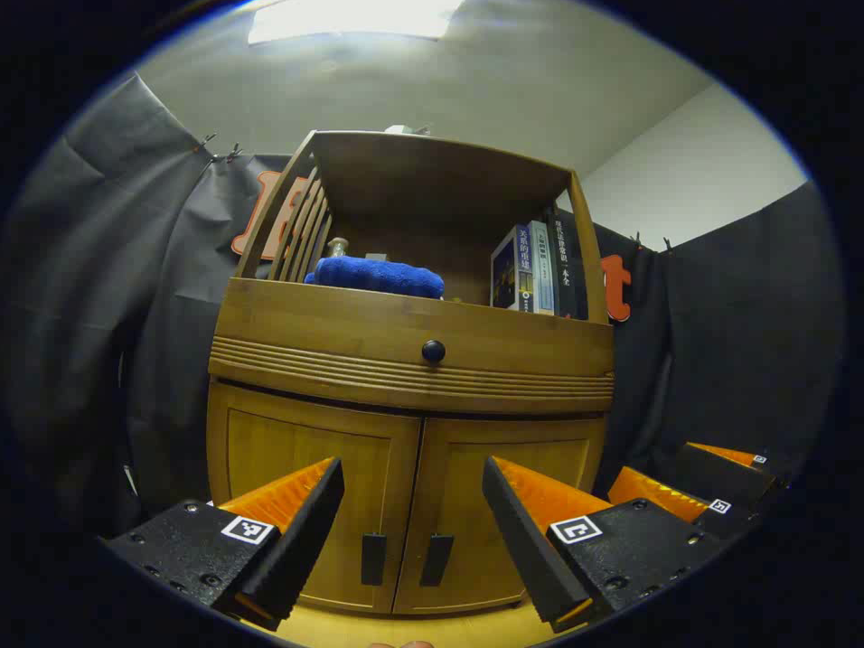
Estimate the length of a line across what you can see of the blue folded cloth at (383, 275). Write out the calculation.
Real size ~ 17.3 cm
Edge pixels: (316, 268), (444, 283)
Size in the image = sqrt((444 - 316)**2 + (283 - 268)**2) = 129 px
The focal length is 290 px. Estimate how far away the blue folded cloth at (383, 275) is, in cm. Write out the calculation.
Depth = focal length * real size / size in the image = 290 * 17.3 / 129 = 38.9 cm
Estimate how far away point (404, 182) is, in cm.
60.0
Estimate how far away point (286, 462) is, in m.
0.28
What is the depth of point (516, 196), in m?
0.59
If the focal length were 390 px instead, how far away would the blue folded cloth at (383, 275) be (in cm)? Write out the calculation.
Depth = focal length * real size / size in the image = 390 * 17.3 / 129 = 52.3 cm
